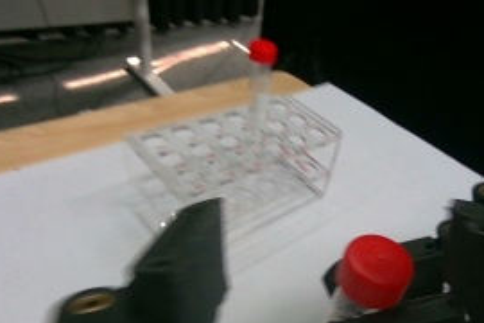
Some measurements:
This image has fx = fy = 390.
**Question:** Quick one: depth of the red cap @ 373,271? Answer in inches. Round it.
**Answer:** 4 inches

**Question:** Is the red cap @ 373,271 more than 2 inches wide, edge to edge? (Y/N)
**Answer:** N

